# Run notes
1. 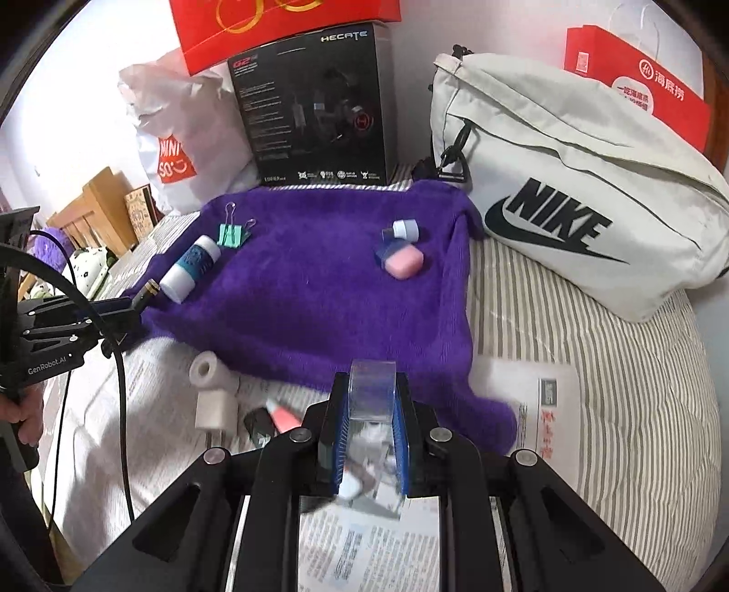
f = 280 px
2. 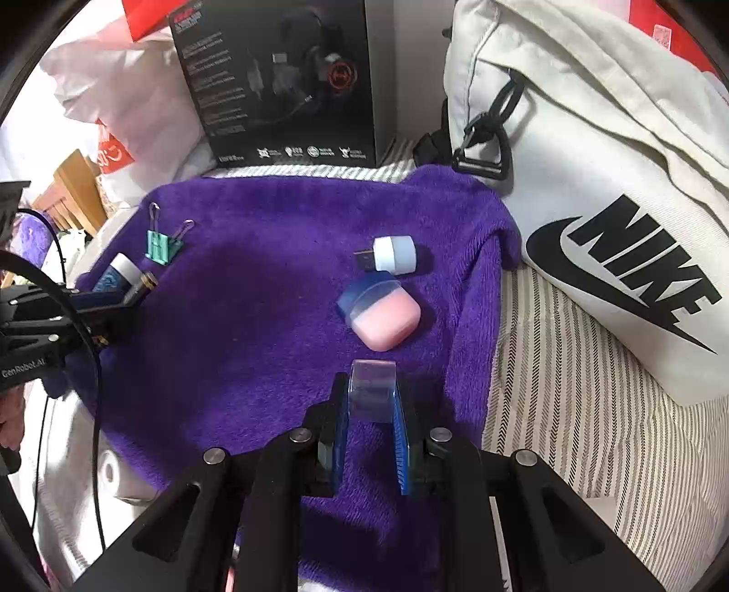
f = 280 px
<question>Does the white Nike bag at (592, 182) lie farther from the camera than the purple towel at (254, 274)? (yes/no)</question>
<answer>No.</answer>
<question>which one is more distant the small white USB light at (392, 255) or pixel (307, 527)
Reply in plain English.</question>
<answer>Of the small white USB light at (392, 255) and pixel (307, 527), the more remote from the camera is the small white USB light at (392, 255).</answer>
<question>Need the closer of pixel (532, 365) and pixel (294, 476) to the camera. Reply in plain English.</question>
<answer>Of pixel (532, 365) and pixel (294, 476), nearest the camera position is pixel (294, 476).</answer>
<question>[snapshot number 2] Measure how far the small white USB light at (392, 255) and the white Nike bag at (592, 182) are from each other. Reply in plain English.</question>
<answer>distance from the small white USB light at (392, 255) to the white Nike bag at (592, 182) is roughly 0.116 meters</answer>
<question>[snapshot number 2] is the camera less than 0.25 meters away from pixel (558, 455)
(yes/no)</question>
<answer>Yes.</answer>
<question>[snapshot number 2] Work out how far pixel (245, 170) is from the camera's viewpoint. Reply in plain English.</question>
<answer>The depth at pixel (245, 170) is 0.278 meters.</answer>
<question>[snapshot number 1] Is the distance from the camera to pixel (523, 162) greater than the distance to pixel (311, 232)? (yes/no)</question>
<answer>No.</answer>
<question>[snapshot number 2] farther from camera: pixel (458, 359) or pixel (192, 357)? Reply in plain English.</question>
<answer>As for pixel (458, 359) and pixel (192, 357), the farther away is pixel (192, 357).</answer>
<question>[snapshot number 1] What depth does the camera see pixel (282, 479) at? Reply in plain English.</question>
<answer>Pixel (282, 479) lies at roughly 0.058 meters from the camera.</answer>
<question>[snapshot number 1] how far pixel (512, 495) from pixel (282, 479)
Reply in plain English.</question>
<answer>The 3D distance between pixel (512, 495) and pixel (282, 479) comes to 0.060 meters.</answer>
